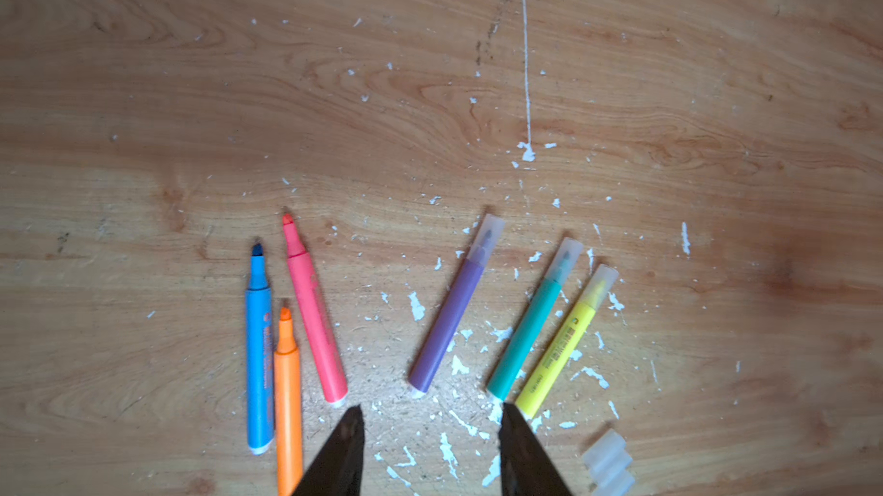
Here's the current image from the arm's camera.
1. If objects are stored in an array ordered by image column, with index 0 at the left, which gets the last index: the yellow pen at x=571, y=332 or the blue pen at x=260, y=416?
the yellow pen
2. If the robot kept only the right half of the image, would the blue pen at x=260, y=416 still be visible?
no
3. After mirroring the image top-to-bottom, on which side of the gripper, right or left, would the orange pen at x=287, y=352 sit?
left
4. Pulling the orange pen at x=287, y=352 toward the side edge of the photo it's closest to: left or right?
left
